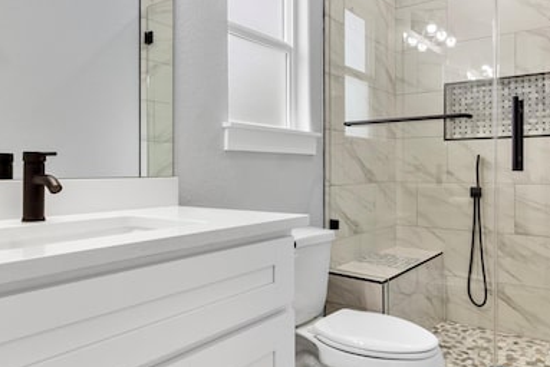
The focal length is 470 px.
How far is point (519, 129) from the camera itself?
2103mm

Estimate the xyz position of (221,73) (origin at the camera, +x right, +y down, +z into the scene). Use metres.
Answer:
(-0.19, -0.41, 1.71)

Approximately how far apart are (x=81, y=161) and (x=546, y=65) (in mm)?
2216

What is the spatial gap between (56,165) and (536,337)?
92.9 inches

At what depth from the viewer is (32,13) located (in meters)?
1.19

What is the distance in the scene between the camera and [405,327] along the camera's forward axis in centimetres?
173

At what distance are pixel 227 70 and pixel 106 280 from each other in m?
1.15

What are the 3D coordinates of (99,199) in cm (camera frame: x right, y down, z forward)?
(-48, 4, 133)

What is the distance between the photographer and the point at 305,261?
5.89 feet

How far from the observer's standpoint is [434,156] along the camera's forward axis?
93.6 inches

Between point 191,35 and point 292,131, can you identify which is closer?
point 191,35

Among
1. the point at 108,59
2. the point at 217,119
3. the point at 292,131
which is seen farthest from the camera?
the point at 292,131

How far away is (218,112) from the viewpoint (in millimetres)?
1705

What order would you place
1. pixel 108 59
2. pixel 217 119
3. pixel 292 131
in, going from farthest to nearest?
pixel 292 131, pixel 217 119, pixel 108 59

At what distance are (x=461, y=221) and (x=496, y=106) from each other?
60 centimetres

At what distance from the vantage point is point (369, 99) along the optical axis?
2427 millimetres

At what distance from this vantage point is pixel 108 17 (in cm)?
135

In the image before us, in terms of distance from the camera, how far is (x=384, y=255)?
8.06 ft

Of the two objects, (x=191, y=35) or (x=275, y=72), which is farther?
(x=275, y=72)

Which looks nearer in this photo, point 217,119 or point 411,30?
point 217,119

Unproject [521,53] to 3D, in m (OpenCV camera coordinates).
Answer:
(1.29, -0.67, 2.29)

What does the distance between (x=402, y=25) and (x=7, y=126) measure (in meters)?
1.98

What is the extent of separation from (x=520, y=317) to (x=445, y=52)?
1.43m
